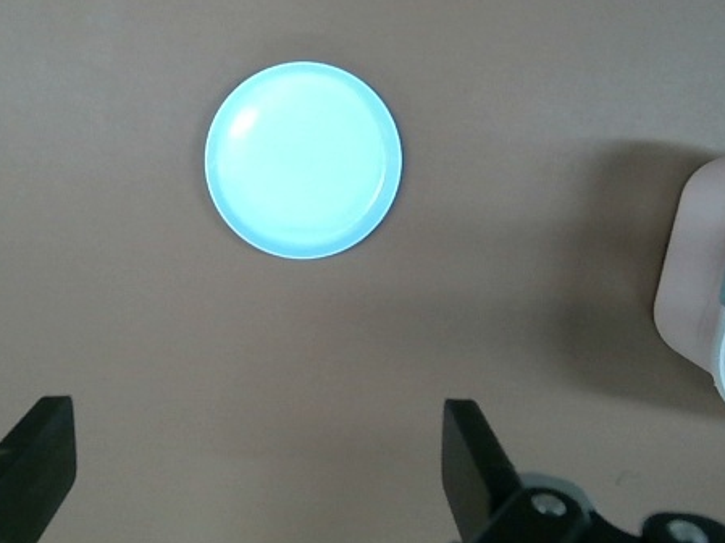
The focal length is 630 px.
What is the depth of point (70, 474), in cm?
15.2
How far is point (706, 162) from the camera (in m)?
0.607
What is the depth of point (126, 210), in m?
0.614
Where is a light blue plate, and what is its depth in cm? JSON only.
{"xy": [304, 157], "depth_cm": 60.2}
